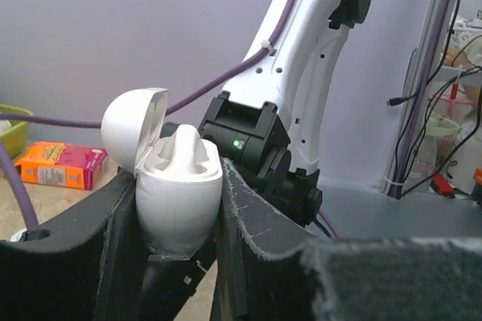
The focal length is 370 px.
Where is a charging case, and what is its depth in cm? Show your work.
Location: (177, 168)
Opposite edges: (135, 90), (202, 243)
Size in pixels = √((202 - 135)² + (243 - 90)²) = 167 px
Actual size ≈ 5.0 cm
Distance from the camera = focal length · actual size / size in pixels = 370 · 5.0 / 167 = 11.1 cm
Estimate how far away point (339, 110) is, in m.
0.758
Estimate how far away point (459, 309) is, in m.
0.030
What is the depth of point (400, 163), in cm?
74.3
